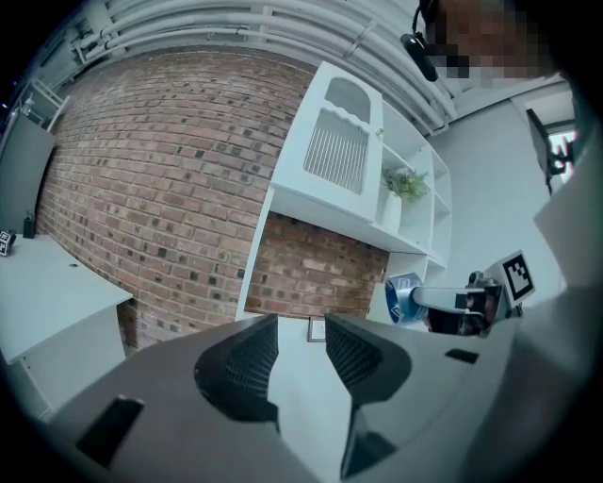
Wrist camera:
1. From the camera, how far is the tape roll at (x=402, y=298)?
approximately 18.1 cm
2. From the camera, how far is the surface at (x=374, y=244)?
approximately 69.4 cm
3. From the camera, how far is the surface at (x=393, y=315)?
approximately 22.8 cm
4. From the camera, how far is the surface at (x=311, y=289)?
approximately 69.8 cm
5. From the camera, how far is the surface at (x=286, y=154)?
approximately 31.2 cm
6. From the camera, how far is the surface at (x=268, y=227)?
approximately 62.5 cm
